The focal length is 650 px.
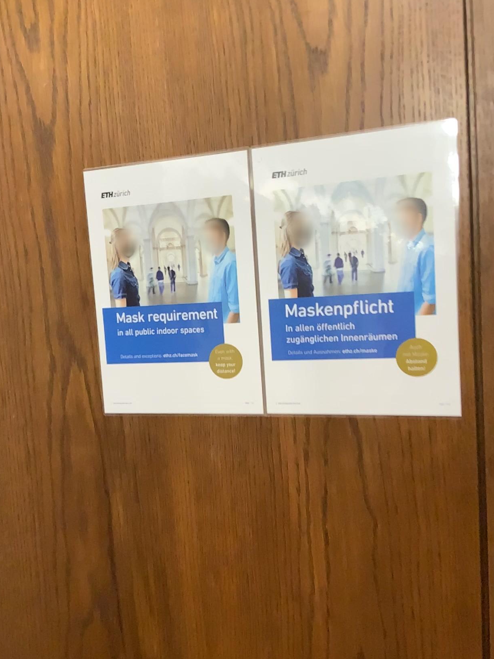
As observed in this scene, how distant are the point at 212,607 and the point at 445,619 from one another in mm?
275

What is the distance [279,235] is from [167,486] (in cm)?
33

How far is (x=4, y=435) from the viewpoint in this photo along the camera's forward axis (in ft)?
2.84

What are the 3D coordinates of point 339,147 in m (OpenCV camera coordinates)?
(0.10, -0.19, 0.67)

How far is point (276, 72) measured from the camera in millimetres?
693

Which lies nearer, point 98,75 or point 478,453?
point 478,453

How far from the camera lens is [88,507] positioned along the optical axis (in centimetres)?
83

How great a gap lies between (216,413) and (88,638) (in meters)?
0.37

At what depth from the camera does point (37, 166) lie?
0.80m

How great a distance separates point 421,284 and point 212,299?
0.77ft

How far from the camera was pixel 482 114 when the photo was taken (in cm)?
64

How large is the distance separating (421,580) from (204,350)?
1.15 feet

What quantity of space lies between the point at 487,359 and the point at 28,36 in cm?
66

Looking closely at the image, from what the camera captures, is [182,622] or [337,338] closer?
[337,338]

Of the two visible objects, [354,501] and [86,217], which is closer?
[354,501]

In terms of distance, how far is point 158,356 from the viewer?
0.78m

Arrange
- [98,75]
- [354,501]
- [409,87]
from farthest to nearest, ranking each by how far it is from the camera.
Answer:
[98,75]
[354,501]
[409,87]

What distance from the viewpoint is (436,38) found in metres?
0.64

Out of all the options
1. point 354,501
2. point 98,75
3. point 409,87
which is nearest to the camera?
point 409,87

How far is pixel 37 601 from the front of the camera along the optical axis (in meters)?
0.87

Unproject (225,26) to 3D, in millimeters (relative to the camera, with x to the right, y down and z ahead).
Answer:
(-24, -329, 705)

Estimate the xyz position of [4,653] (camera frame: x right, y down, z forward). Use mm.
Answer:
(-342, 456, 906)

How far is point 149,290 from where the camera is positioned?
0.77 m
